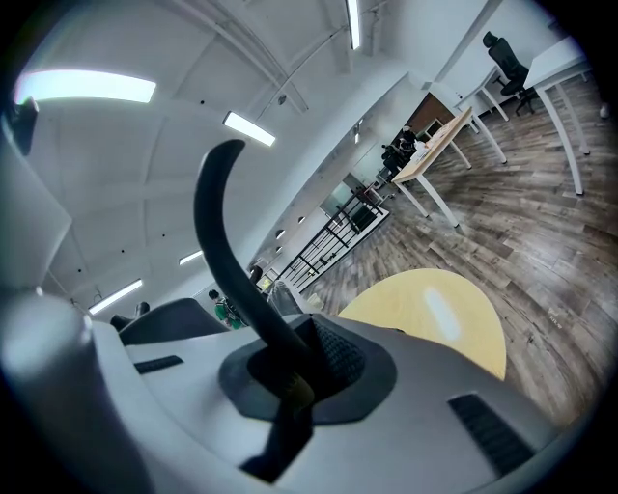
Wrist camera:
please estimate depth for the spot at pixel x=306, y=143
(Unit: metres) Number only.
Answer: 3.2
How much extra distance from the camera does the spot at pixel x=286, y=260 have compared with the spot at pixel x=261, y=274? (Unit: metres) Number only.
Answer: 4.4
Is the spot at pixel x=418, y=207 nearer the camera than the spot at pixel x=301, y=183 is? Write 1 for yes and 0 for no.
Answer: 1
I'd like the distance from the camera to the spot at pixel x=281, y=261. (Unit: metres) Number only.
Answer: 5.7
